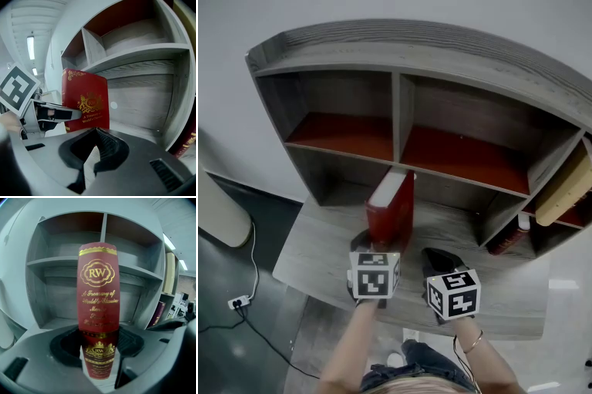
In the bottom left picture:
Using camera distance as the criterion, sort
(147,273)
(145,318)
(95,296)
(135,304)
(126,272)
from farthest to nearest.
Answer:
1. (135,304)
2. (145,318)
3. (126,272)
4. (147,273)
5. (95,296)

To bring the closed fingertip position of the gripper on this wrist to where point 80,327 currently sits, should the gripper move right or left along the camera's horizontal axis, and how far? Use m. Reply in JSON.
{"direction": "left", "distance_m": 0.032}

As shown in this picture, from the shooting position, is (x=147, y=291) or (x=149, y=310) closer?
(x=149, y=310)

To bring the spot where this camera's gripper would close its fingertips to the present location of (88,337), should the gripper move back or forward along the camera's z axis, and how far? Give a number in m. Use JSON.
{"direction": "back", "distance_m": 0.045}

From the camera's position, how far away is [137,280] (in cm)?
28.7

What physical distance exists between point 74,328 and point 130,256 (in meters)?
0.390

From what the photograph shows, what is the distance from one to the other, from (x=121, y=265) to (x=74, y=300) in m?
0.290

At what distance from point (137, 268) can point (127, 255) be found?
0.551ft

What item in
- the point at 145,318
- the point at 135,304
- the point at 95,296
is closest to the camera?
the point at 95,296

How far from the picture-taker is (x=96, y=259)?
0.060 metres

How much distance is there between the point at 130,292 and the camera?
328mm

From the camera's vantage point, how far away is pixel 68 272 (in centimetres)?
25.5

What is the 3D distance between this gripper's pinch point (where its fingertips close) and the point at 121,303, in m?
0.278

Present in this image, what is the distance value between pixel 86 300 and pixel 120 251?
33.6cm

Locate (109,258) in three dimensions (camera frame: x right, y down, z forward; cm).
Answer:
(1.4, -4.6, 6.3)

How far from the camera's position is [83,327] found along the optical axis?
2.58 inches

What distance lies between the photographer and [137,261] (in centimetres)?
27.1

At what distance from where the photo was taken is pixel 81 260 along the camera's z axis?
6.6 cm

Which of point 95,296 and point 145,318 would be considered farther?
point 145,318

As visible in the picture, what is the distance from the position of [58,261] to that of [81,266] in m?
0.167

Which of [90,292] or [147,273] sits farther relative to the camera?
[147,273]

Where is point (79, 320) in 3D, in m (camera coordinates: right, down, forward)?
(-0.024, 0.032, 0.068)

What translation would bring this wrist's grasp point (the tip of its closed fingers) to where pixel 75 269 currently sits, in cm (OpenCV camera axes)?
(-11.9, -18.0, 14.3)

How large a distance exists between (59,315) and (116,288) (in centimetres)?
42.9

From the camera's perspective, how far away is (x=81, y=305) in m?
0.066

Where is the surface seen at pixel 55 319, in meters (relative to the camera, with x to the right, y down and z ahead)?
(-0.288, 0.161, 0.322)

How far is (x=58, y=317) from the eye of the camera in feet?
1.152
